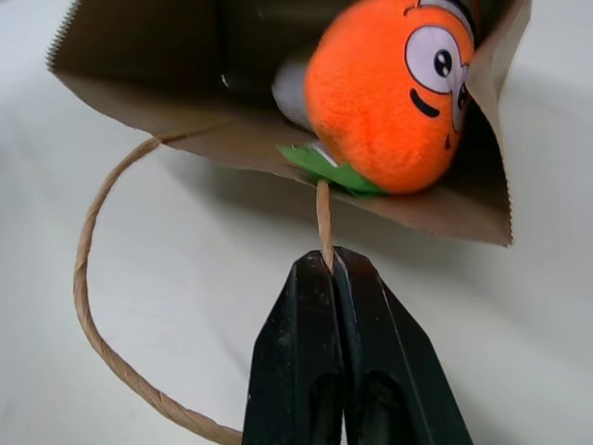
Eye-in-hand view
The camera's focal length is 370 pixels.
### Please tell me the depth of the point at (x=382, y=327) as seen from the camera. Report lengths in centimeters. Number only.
6.5

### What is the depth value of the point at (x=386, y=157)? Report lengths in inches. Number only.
5.2

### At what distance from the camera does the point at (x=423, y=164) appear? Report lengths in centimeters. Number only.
13.3

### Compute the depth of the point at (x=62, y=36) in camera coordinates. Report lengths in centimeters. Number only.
14.9

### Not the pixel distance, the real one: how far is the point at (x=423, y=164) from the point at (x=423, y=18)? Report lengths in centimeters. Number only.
5.3

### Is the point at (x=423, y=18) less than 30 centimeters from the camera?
Yes

